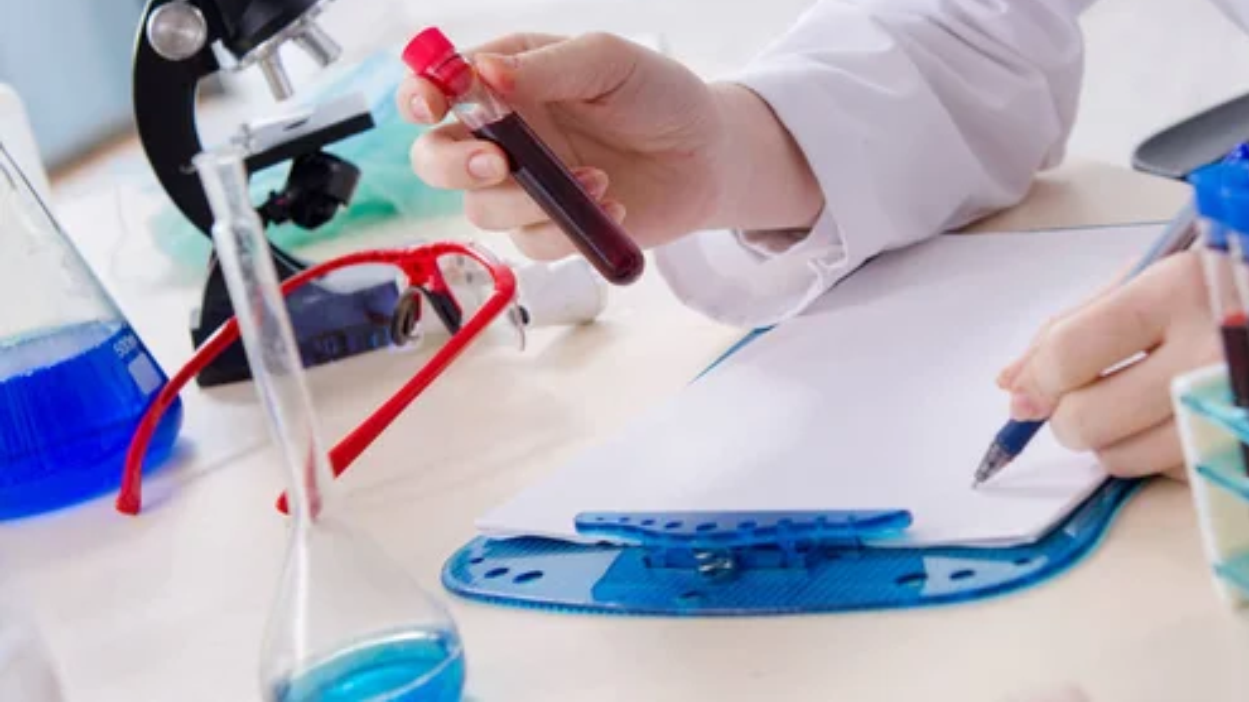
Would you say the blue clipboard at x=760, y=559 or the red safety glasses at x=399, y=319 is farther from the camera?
red safety glasses
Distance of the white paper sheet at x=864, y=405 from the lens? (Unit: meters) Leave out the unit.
0.975
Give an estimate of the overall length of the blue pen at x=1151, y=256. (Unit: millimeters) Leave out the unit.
140
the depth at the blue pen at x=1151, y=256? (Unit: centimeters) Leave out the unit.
90.1
